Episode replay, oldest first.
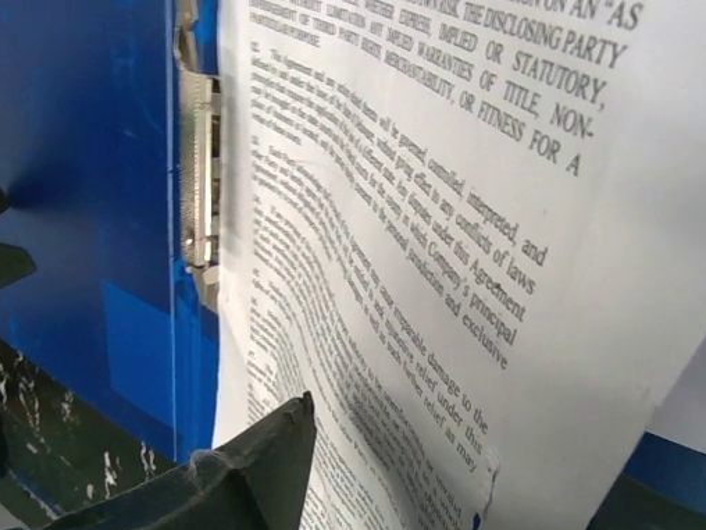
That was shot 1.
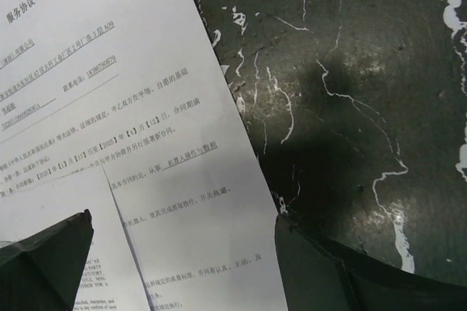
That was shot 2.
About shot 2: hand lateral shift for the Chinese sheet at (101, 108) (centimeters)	left 5
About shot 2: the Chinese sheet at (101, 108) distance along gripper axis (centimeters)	9
